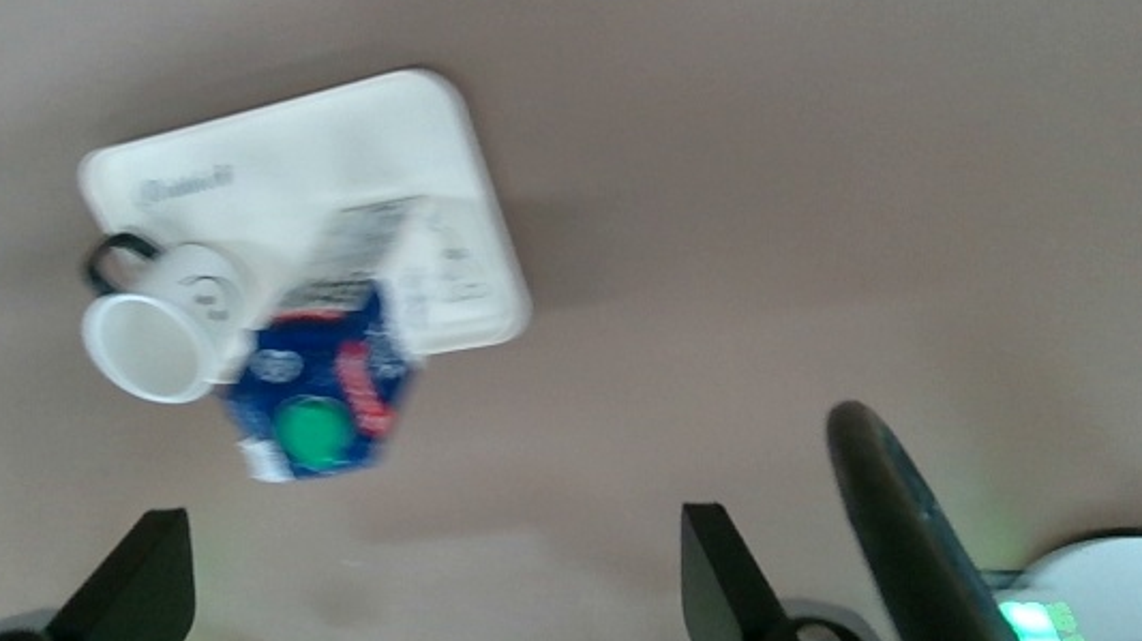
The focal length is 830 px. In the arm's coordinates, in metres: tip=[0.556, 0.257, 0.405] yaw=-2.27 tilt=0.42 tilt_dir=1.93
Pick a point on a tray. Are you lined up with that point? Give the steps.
Tray: pixel (337, 159)
Spot straight below the gripper: (605, 18)
Error right in the picture ≈ -0.183 m
Error up in the picture ≈ -0.107 m
Picture right, in the arm's axes = (cos(yaw), sin(yaw)) = (cos(-2.27), sin(-2.27)) = (-0.644, -0.765)
Picture up, in the arm's axes = (-sin(yaw), cos(yaw)) = (0.765, -0.644)
Move = error right * picture right + error up * picture up = -0.183 * (-0.644, -0.765) + (-0.107) * (0.765, -0.644) = (0.036, 0.209) m
Goal = tip + move = (0.556, 0.257) + (0.036, 0.209) = (0.592, 0.466) m
Length of the move = sqrt(0.036^2 + 0.209^2) = 0.212 m
Lined up (within 0.02 m)? 0.212 >= 0.02, so no
